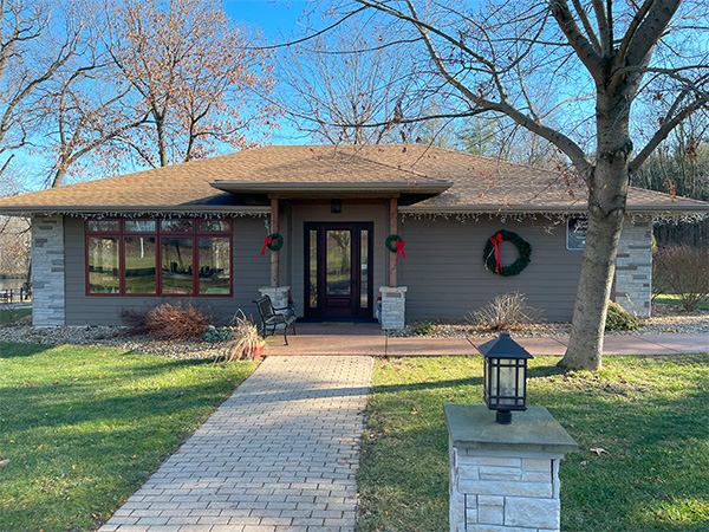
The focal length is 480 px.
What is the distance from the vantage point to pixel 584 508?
3270 mm

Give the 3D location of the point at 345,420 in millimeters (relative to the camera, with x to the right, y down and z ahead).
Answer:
(-94, 1633, 5039)

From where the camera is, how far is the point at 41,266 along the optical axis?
1108 centimetres

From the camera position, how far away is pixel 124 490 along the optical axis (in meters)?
3.57

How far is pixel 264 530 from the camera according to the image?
3.00 meters

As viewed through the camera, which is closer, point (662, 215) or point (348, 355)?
point (348, 355)

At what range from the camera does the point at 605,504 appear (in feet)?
10.9

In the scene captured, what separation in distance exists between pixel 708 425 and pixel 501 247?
668 centimetres

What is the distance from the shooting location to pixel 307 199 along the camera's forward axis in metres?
11.0

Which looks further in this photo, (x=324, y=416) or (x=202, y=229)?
(x=202, y=229)

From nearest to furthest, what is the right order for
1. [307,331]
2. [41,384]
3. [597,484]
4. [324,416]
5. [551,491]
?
[551,491]
[597,484]
[324,416]
[41,384]
[307,331]

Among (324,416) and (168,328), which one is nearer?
(324,416)

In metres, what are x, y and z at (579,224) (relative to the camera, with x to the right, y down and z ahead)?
(5.15, -0.96, 10.88)

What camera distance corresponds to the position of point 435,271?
37.0 ft

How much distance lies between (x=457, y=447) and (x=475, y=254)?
359 inches

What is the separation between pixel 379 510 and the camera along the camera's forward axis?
3.26 meters

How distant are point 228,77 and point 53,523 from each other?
21.9 m

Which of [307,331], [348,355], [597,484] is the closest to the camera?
[597,484]

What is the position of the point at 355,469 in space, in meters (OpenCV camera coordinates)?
(0.00, 1.66, 3.87)

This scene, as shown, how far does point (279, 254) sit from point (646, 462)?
8.31 metres

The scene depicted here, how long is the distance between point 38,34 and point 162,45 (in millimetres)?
4662

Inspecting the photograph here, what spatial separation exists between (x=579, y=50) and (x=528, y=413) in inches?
207

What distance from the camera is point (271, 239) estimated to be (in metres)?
9.97
